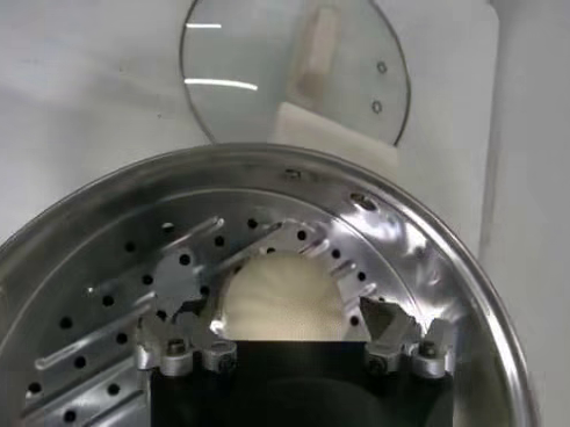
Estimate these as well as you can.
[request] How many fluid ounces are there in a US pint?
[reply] 16 fluid ounces
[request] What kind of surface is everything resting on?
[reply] A plain white surface
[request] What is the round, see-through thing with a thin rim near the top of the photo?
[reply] A glass pot lid
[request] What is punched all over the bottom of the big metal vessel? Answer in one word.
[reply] Holes
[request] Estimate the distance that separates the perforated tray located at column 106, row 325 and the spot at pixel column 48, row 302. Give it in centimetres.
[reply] 3.4cm
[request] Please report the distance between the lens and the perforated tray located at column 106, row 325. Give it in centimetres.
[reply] 21.6cm
